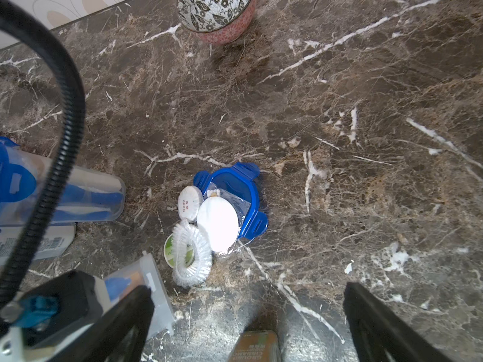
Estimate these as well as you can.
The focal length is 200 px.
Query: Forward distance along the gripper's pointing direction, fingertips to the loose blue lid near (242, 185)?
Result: 15.2 cm
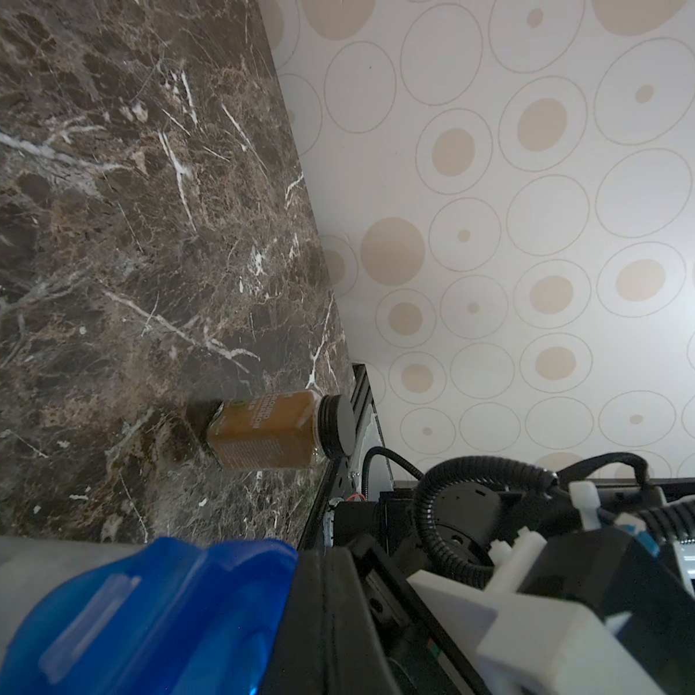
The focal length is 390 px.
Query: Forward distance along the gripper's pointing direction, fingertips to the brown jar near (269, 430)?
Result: 15.9 cm
